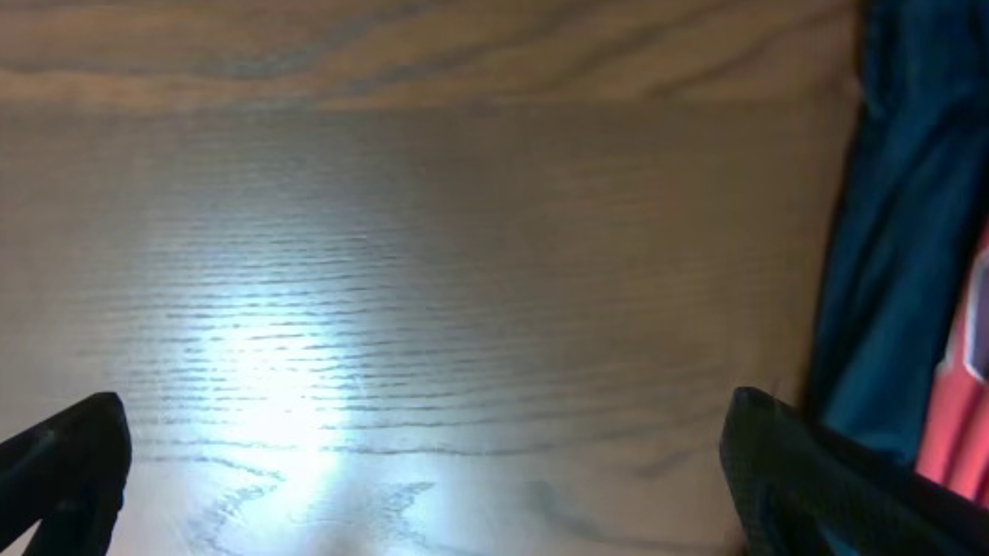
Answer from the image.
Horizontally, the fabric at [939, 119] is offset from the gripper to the right.
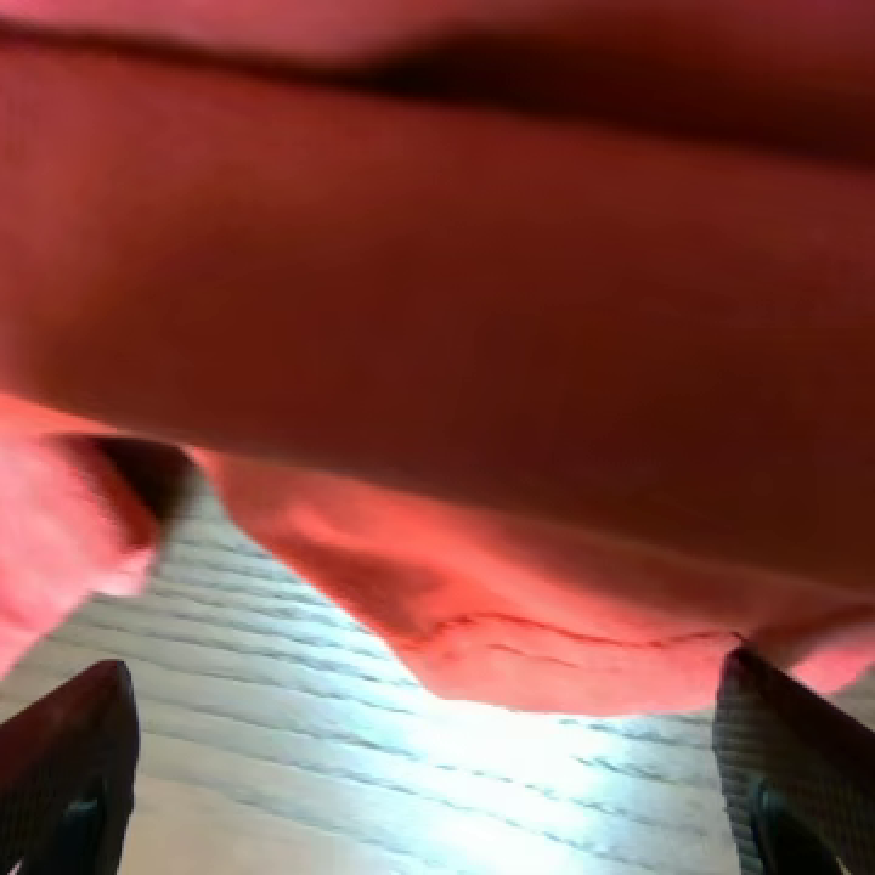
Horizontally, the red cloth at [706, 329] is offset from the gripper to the right.
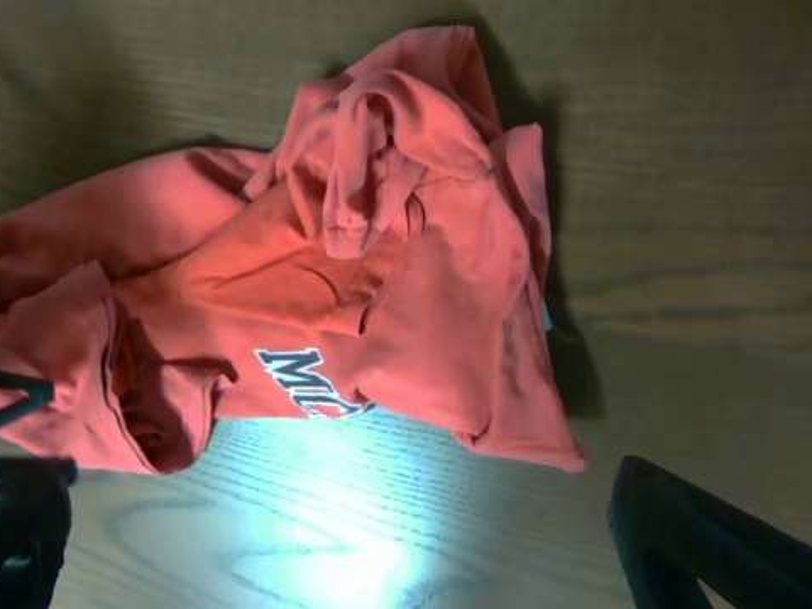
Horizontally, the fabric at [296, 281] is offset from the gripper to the left.
